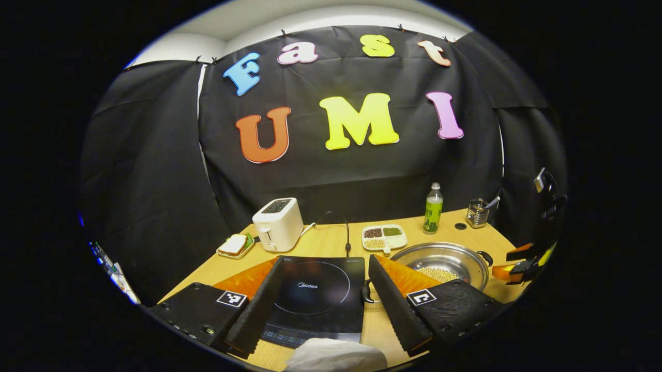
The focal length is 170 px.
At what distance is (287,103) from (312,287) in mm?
800

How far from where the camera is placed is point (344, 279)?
319mm

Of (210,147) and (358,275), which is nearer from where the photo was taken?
(358,275)

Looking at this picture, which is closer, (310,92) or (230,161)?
(310,92)

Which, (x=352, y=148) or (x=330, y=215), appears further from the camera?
(x=330, y=215)

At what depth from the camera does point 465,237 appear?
39.3cm

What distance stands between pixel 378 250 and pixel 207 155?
38.86 inches

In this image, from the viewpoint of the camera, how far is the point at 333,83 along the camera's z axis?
61.2cm

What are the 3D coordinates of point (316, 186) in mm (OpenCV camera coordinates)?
(-62, -12, 743)

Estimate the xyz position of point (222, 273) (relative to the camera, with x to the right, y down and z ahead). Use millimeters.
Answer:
(-347, 308, 384)

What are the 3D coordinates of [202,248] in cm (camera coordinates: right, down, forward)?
(-67.2, 35.7, 62.2)

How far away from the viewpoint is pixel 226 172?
0.749 metres

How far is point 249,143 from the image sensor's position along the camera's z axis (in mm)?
716

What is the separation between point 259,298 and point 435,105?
2.955 ft

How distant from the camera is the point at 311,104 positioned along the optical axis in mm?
650

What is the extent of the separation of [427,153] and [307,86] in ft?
2.149

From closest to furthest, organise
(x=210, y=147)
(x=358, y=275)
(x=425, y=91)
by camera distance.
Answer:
(x=358, y=275)
(x=425, y=91)
(x=210, y=147)

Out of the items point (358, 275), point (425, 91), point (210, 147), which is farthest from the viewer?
point (210, 147)

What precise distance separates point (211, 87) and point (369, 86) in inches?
36.79

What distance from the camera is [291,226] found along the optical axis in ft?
1.813

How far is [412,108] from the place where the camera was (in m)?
0.606

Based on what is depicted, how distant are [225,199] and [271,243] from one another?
1.663ft

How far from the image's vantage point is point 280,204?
0.589 meters
